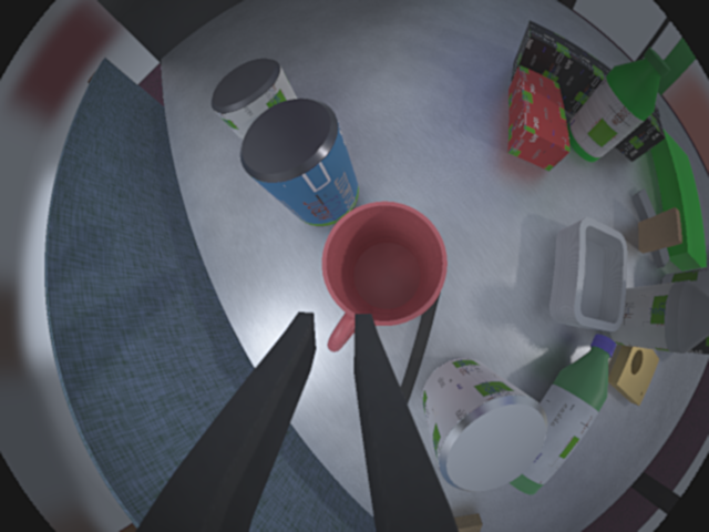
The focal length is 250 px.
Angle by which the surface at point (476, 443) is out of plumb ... 90 deg
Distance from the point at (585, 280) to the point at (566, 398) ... 12.9cm
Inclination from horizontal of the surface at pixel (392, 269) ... 0 deg
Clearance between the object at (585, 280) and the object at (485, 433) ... 9.0cm
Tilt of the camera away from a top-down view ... 11 deg
